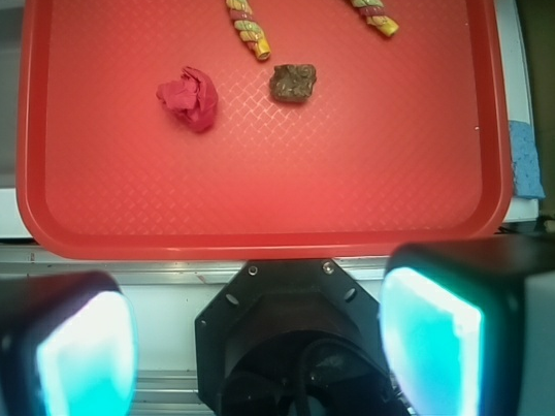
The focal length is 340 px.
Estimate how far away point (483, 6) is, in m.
0.275
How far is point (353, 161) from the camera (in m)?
0.279
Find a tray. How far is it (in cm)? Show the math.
Pixel: (413, 199)
Opposite edges: (20, 90), (503, 90)
Size in the image = 503 - 20 = 483 px
Actual size ≈ 39.8 cm
Distance from the camera = focal length × actual size / size in the image = 340 × 39.8 / 483 = 28.0 cm
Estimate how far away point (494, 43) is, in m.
0.270
